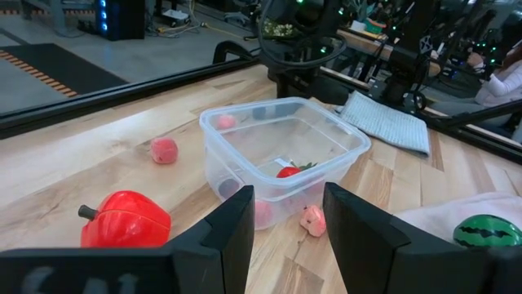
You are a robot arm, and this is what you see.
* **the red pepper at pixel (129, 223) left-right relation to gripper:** left
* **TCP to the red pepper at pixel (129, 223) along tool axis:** 5.8 cm
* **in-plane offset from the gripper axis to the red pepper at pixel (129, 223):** 10.4 cm left and 5.6 cm down
